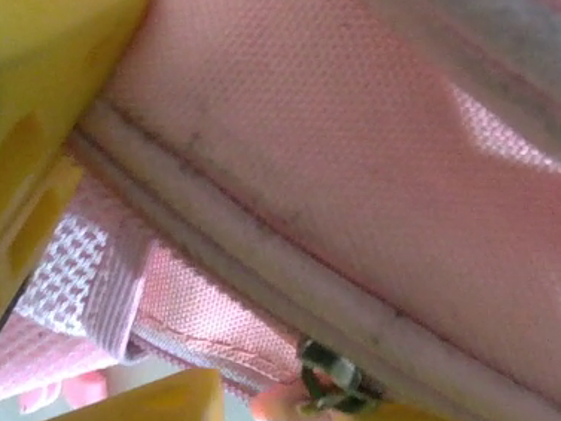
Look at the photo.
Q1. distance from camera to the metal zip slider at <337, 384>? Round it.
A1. 3 inches

